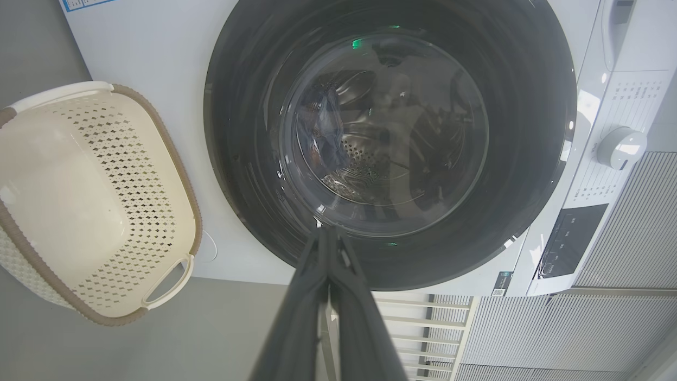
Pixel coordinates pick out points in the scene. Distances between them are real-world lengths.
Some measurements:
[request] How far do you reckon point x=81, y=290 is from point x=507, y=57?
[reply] Around 0.635 m.
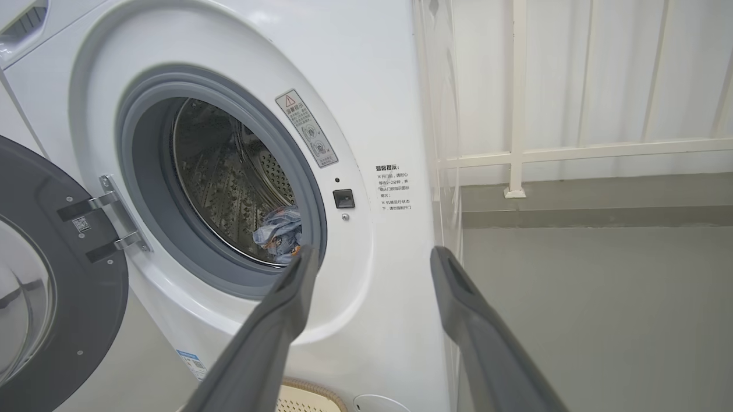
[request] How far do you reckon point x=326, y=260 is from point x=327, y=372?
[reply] Around 0.204 m.
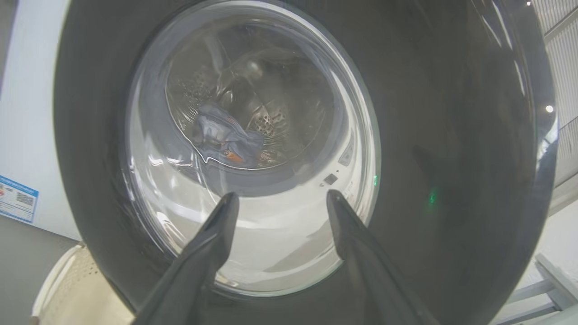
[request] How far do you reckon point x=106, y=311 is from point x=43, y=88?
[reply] Around 0.423 m.
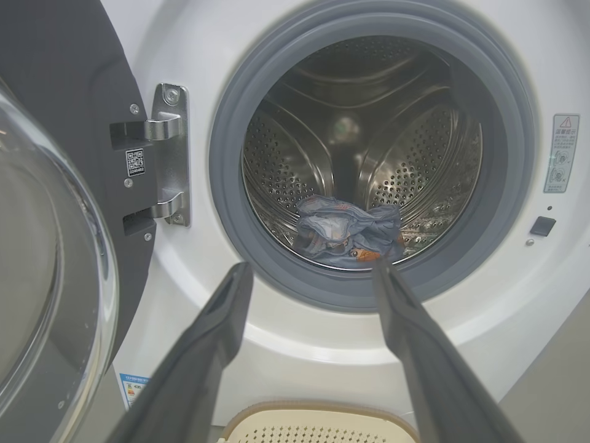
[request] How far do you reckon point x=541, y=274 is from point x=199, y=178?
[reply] Around 0.389 m.
